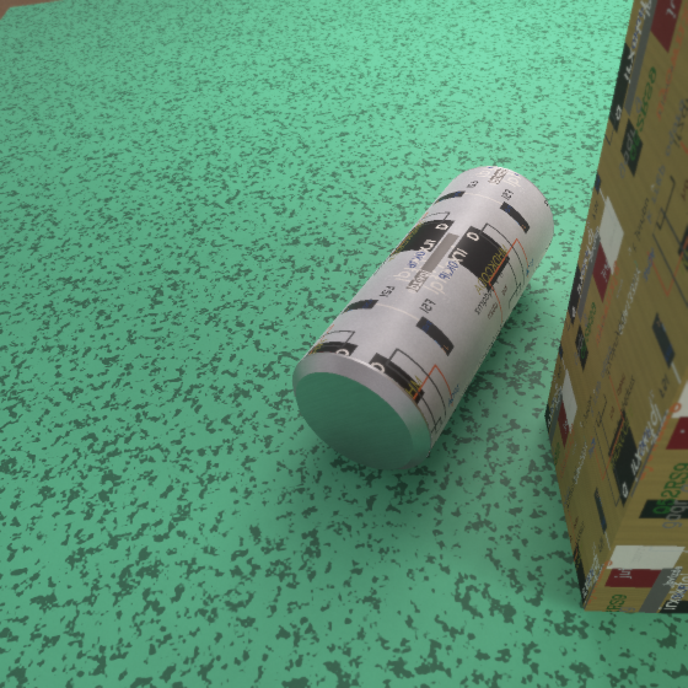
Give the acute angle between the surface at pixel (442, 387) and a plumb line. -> Approx. 24 deg.
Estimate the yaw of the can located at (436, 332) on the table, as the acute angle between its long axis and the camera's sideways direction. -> Approx. 60 deg.
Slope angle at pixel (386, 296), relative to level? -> Approx. 11 deg.
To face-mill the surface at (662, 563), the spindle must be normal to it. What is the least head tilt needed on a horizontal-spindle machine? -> Approx. 0 deg.
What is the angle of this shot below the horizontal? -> Approx. 44 deg.
